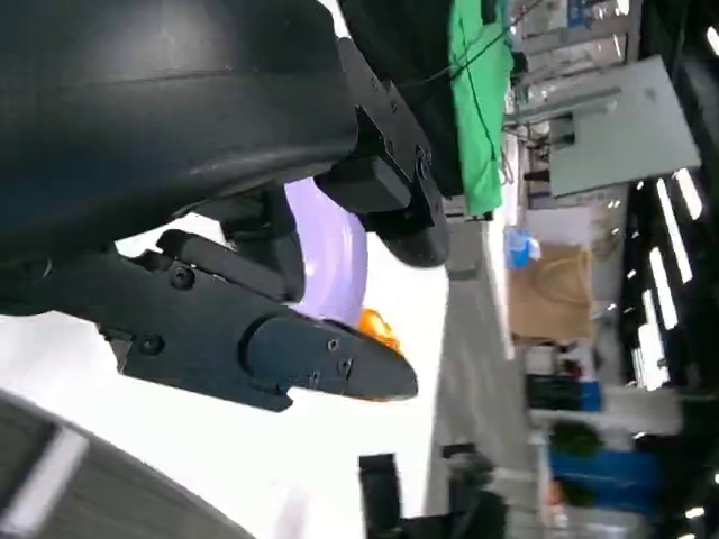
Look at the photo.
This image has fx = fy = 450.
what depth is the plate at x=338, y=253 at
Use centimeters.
45.9 centimeters.
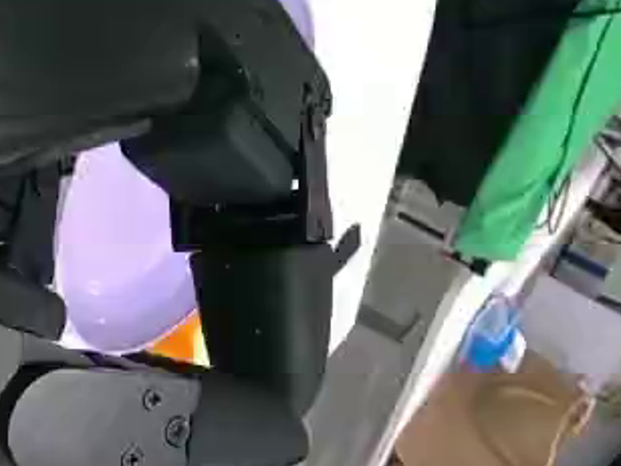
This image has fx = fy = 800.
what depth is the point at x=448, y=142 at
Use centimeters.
94.8 centimeters.
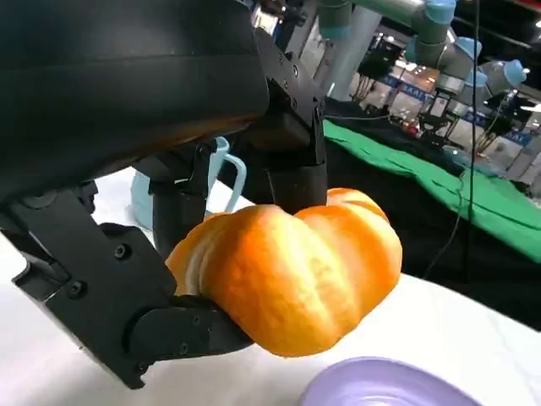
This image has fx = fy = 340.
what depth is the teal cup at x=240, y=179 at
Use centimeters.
30.7 centimeters.
